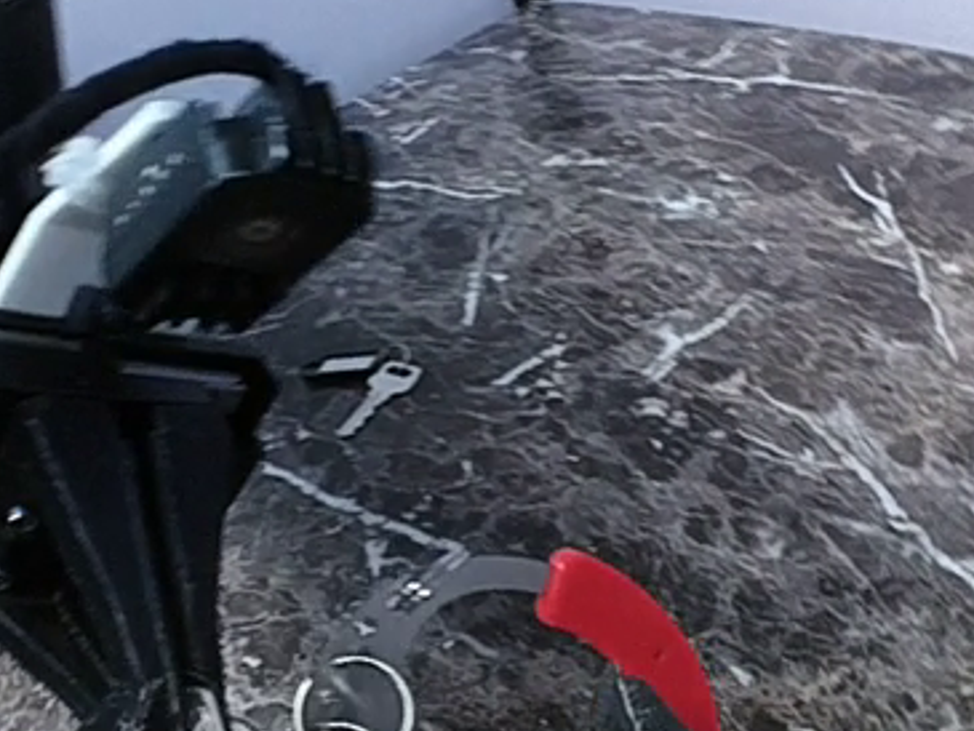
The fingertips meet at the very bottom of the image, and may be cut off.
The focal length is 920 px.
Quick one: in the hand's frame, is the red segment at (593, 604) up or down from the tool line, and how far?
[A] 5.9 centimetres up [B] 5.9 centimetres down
B
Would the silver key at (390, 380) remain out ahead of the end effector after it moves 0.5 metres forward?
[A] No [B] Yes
A
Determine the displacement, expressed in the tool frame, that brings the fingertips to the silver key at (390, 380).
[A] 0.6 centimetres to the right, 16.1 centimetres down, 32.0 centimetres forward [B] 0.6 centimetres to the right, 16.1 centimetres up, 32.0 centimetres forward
A
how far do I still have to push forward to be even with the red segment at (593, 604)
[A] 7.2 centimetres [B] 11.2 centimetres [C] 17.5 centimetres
A
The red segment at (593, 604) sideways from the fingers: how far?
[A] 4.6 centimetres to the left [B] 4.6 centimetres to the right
B
